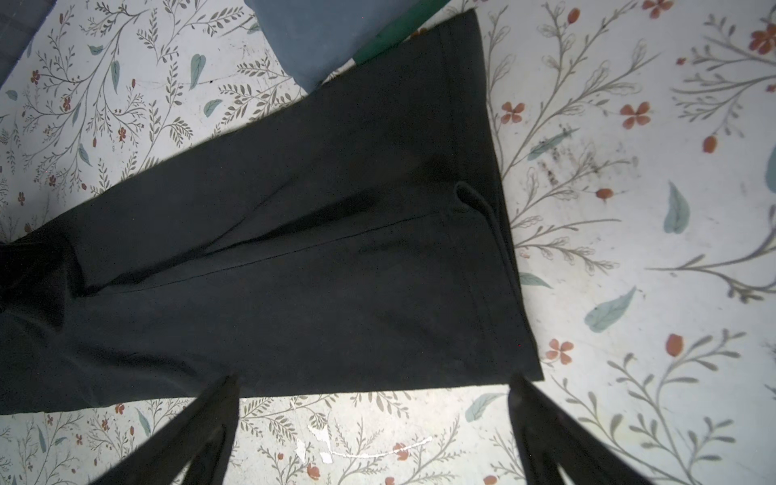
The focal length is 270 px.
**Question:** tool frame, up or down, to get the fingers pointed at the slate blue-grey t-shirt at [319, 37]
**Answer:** Up.

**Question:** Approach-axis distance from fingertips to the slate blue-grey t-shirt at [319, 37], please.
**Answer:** ~14.0 cm.

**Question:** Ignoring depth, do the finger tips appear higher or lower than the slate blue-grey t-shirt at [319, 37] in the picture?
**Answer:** Lower.

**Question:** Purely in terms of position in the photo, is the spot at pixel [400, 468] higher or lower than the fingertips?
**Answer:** Lower.

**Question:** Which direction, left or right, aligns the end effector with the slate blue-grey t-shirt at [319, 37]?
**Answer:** Left.

